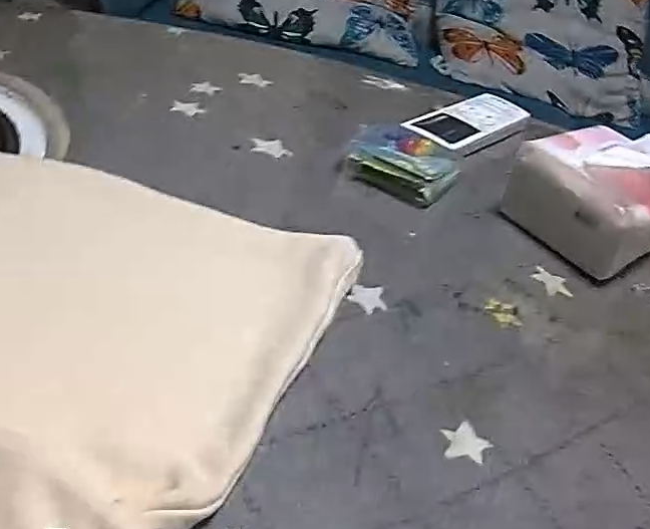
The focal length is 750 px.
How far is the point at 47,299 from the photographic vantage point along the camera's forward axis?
30.4 cm

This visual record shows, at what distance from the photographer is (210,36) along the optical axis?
26.13 inches

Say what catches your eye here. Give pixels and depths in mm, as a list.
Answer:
- small plastic box (407,161): 475 mm
- tissue box (595,205): 435 mm
- grey star-patterned cloth (495,395): 331 mm

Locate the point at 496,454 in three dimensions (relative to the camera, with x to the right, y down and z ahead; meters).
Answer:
(0.074, 0.076, 0.300)

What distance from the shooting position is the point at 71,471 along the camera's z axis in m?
0.219

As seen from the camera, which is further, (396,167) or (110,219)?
(396,167)

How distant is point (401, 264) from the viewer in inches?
15.86

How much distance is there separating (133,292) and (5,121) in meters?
0.213

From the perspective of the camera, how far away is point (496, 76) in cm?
187.7

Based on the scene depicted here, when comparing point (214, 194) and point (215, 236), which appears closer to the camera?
point (215, 236)

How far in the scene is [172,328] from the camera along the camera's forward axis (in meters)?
0.303

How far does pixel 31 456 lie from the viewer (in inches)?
8.54

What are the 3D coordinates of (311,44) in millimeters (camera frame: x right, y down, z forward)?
(-15, -525, 1743)

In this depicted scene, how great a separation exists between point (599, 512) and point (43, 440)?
0.737 ft

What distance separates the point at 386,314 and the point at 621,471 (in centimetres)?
13.5

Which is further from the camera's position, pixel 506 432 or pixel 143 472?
pixel 506 432

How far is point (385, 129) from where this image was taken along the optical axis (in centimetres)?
51.1

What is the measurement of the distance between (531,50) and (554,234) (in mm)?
1591
